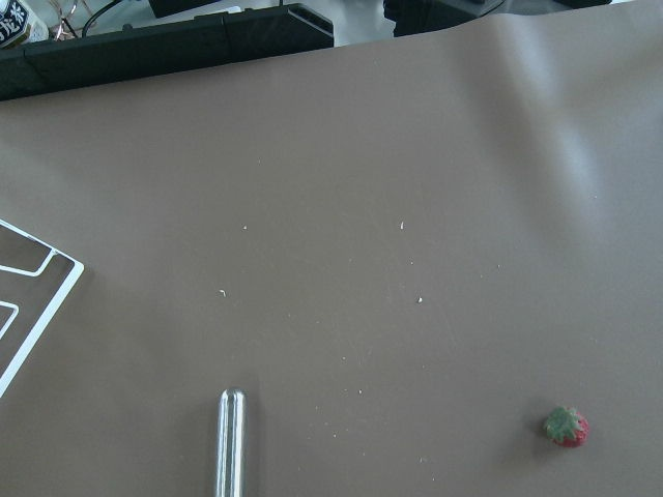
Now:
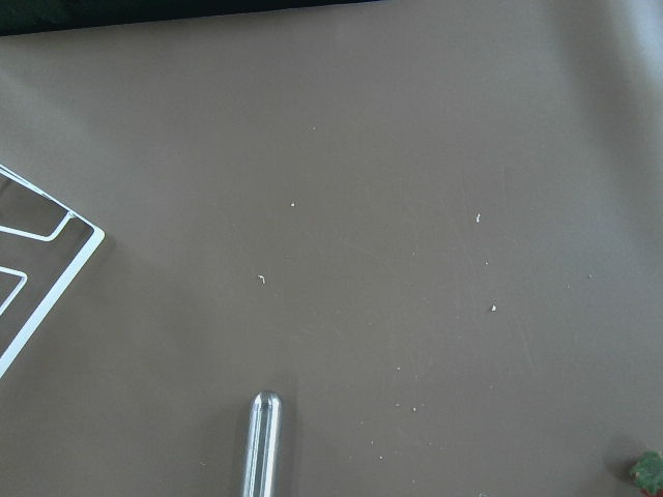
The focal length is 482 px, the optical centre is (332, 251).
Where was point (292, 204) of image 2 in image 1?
[244, 227]
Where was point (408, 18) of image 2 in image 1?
[332, 64]
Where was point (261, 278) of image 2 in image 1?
[222, 292]
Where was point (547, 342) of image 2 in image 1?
[467, 324]
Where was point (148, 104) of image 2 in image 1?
[115, 152]
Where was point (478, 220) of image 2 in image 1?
[402, 227]
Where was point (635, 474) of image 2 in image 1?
[547, 427]
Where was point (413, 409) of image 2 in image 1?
[359, 391]
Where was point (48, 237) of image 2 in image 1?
[35, 273]
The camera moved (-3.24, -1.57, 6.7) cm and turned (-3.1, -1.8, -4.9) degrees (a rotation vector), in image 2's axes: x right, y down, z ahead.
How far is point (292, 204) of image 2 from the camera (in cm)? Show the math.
Match in image 1: (244, 227)
Lens distortion: small
With the camera's turn undone = (244, 227) rotated by (3.1, 1.8, 4.9) degrees = (263, 194)
Shift in x = 263 - 292 = -29 px
Pixels from centre = 263 - 332 = -69 px
Depth = (focal length · move right - pixels from centre · move ahead) / shift = (482 · (-3.24) - (-69) · 6.7) / (-29) = (-1561.68 - (-462.3)) / (-29) = -1099.38 / (-29) = 37.9 cm
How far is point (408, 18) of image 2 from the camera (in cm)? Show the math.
Match in image 1: (332, 64)
Lens distortion: small
With the camera's turn undone = (332, 64) rotated by (3.1, 1.8, 4.9) degrees = (365, 35)
Shift in x = 365 - 408 = -43 px
Pixels from centre = 365 - 332 = 33 px
Depth = (focal length · move right - pixels from centre · move ahead) / shift = (482 · (-3.24) - 33 · 6.7) / (-43) = (-1561.68 - 221.1) / (-43) = -1782.78 / (-43) = 41.5 cm
